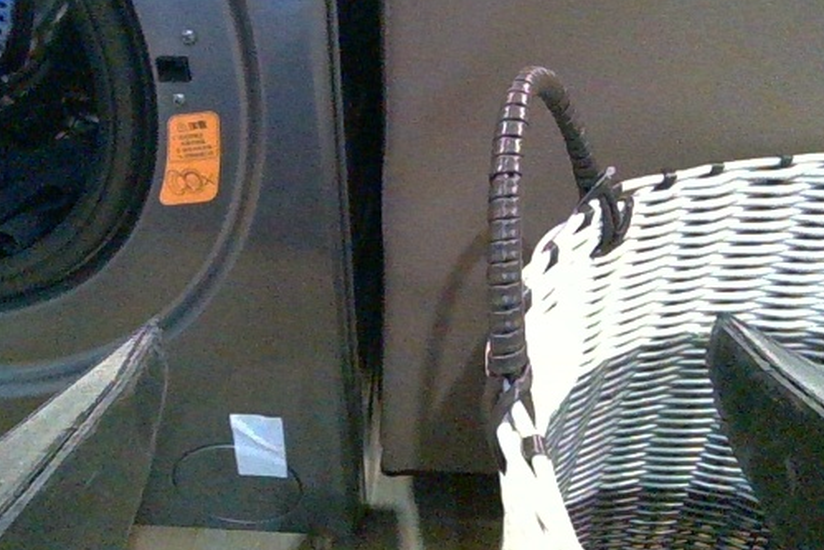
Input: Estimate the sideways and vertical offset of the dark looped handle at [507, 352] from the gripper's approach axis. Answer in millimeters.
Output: 34 millimeters to the right; 73 millimeters down
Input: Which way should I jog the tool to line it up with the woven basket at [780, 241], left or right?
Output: right
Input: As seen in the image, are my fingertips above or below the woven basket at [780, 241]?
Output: below
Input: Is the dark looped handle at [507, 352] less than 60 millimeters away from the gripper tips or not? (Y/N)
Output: N
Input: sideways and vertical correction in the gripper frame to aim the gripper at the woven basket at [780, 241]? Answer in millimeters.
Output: 224 millimeters to the right; 141 millimeters down
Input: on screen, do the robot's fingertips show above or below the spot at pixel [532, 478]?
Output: above
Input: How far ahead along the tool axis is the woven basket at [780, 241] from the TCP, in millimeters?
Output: 228 millimeters
